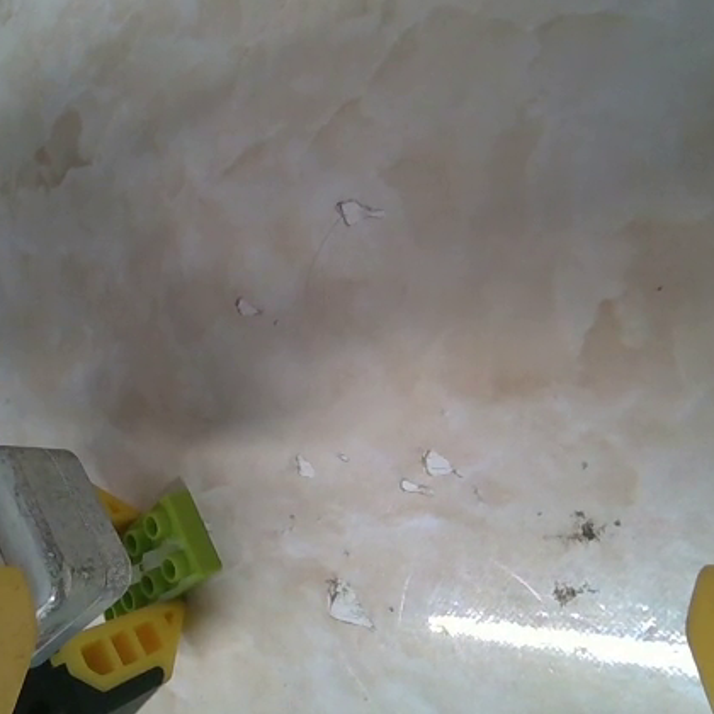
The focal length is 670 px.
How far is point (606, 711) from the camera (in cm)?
15.2
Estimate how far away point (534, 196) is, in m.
0.154
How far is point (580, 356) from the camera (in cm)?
15.0
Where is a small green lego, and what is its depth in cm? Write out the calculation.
Location: (170, 548)
Endpoints: (131, 523), (169, 599)
Span in pixels = √((169 - 131)² + (599 - 523)²) = 85 px
Physical span ≈ 3.0 cm
Distance = focal length × physical span / span in pixels = 670 × 3.0 / 85 = 23.6 cm
